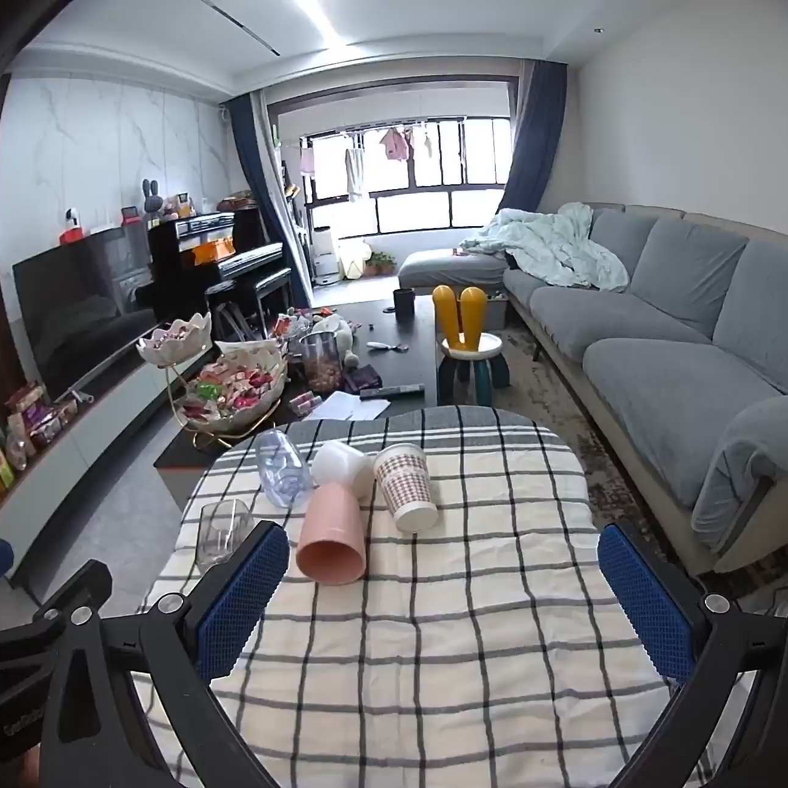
Does sliding the white cup located at (341,464) across to the checked cloth located at (483,655) bring it closer to the camera or take it farther from the camera? Answer: closer
Check this for me: is the paper cup located at (402,477) narrower than 13 cm? (yes/no) Answer: Yes
In the picture, would the pink cup located at (331,551) be moved right or left to get to the checked cloth located at (483,655)? Answer: right
If a person carried the paper cup located at (402,477) to the checked cloth located at (483,655), would they be moving it farther from the camera or closer to the camera? Answer: closer
Left or right: which way does the white cup located at (341,464) travel to reach the checked cloth located at (483,655) in this shot? Answer: right
